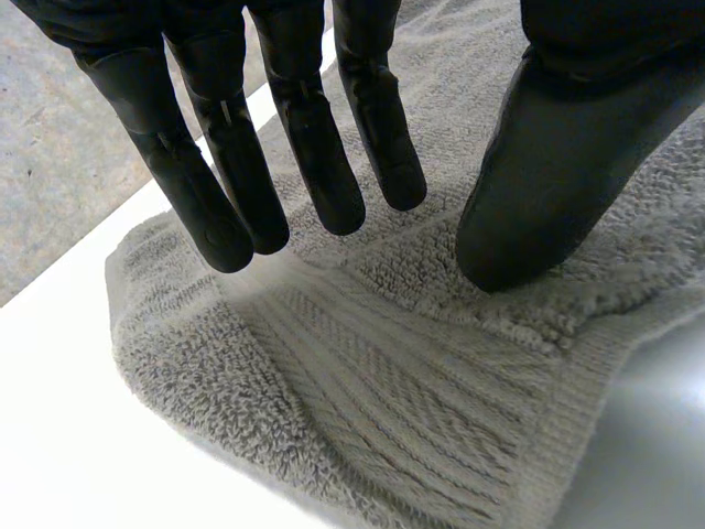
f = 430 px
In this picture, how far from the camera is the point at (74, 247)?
57.9 centimeters.
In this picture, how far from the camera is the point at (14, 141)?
53.0 centimeters.
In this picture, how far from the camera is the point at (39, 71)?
52.7 centimeters.
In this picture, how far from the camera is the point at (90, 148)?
57.5 centimeters.
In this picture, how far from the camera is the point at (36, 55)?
52.3 centimeters.
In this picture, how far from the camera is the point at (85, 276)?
46.3 centimeters.
